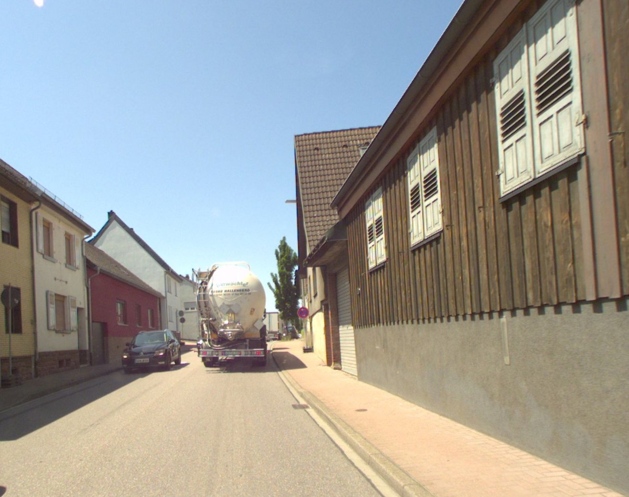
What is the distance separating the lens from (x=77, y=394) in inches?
418

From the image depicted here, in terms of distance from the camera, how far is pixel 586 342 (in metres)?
4.10

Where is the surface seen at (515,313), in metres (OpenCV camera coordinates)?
(1.90, 0.67, 5.01)

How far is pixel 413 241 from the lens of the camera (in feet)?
25.4

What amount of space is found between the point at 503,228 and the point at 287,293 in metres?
40.7

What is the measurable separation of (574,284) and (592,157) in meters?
0.95

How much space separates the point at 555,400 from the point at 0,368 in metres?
13.3

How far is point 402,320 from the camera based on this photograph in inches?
324

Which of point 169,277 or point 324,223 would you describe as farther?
point 169,277

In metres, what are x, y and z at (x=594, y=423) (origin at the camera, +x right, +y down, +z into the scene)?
(2.14, 1.39, 4.00)

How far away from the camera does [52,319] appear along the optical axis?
1541cm

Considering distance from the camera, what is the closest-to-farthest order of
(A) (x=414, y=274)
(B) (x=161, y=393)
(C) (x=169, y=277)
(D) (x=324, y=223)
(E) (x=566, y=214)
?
1. (E) (x=566, y=214)
2. (A) (x=414, y=274)
3. (B) (x=161, y=393)
4. (D) (x=324, y=223)
5. (C) (x=169, y=277)

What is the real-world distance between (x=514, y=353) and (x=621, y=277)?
1506 mm

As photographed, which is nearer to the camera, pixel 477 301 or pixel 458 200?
pixel 477 301

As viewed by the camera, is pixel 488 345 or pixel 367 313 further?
pixel 367 313

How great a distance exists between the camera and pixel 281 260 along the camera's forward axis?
152ft

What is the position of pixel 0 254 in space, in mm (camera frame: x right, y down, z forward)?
(-9307, 66, 12264)

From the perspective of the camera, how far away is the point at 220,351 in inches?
594

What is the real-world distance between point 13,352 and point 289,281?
33789mm

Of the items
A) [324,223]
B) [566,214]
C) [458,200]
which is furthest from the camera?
[324,223]

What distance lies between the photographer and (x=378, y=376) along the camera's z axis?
974 cm

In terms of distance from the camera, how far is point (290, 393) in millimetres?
10340

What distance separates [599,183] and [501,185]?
1342 mm
